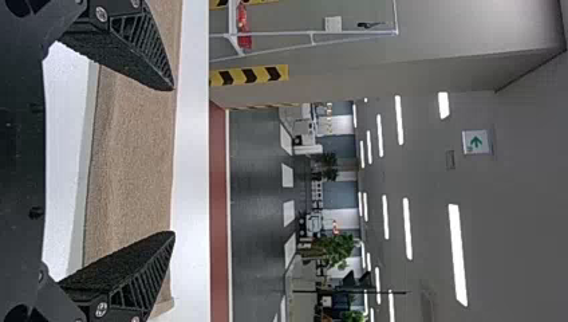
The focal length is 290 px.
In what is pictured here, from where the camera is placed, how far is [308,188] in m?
10.35

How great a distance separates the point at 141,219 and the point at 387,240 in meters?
8.22

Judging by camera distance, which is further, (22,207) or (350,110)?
(350,110)

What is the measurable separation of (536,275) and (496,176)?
2.999 feet

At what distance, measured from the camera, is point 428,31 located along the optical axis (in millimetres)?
2075

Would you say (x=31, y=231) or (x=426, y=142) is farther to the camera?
(x=426, y=142)

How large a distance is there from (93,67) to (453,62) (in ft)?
7.76

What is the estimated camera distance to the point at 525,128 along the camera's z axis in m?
2.36

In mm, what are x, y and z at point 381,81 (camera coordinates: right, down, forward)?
(770, -652, 2408)

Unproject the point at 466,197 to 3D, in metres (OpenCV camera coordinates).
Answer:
(2.129, 0.454, 3.445)

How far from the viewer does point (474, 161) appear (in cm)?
321.0

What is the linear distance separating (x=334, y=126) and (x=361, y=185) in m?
2.21

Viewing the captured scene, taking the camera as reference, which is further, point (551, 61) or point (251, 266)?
point (251, 266)

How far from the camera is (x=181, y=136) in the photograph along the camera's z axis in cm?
53.4

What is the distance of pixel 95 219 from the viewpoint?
1.051 feet

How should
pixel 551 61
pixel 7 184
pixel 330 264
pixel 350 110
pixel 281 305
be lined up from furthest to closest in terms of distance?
pixel 350 110 → pixel 330 264 → pixel 281 305 → pixel 551 61 → pixel 7 184

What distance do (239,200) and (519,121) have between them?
2.85 meters

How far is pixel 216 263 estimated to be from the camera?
2666 millimetres

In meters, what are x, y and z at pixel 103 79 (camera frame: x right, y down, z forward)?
(-0.214, -0.093, 0.335)

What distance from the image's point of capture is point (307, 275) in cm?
853.5

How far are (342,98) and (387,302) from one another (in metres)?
7.08

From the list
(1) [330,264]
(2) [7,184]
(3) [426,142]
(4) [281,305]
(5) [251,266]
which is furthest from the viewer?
(1) [330,264]

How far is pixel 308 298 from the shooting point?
7.97m
